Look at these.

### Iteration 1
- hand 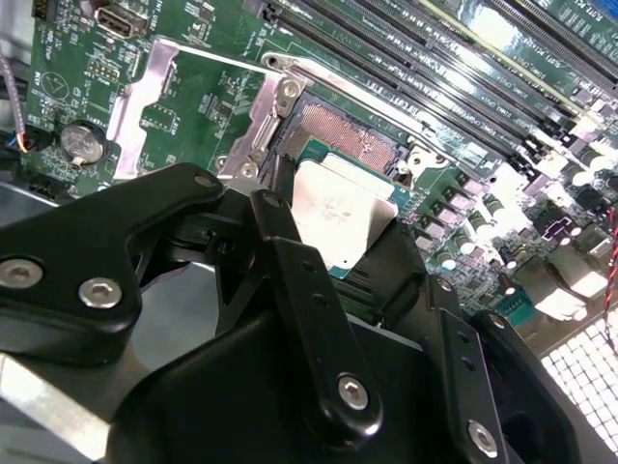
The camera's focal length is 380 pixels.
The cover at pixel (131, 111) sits 13.0 cm from the camera.

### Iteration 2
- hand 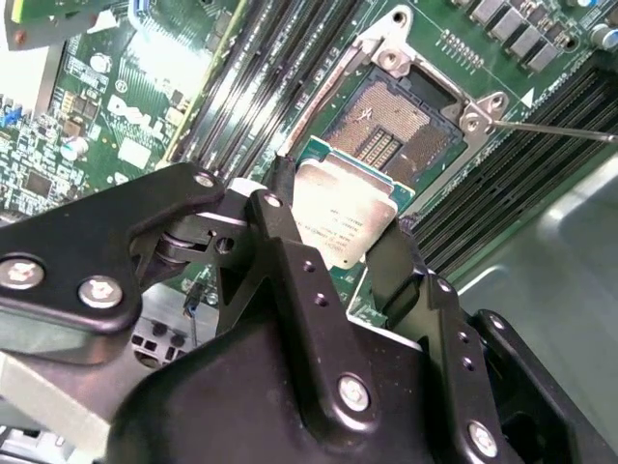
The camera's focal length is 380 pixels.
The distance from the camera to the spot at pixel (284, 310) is 7.5 cm.
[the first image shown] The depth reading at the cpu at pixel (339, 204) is 15.0 cm.

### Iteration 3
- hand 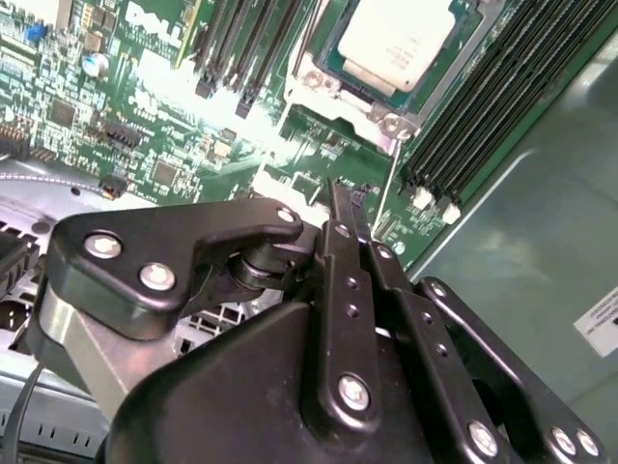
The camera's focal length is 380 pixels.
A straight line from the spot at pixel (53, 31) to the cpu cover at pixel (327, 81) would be 13.1 cm long.
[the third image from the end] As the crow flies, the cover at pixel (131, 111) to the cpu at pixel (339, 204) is 8.1 cm.
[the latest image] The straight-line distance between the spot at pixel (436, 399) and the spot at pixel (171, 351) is 5.1 cm.
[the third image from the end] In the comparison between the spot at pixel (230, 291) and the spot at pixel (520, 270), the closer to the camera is the spot at pixel (230, 291).
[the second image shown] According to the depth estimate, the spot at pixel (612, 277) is 15.5 cm from the camera.
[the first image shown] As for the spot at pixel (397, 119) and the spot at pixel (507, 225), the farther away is the spot at pixel (507, 225).
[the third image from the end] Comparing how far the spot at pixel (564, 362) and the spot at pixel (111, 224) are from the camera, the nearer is the spot at pixel (111, 224).
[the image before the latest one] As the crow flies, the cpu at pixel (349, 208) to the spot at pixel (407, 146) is 5.2 cm.
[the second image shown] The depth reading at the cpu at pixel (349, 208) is 14.5 cm.
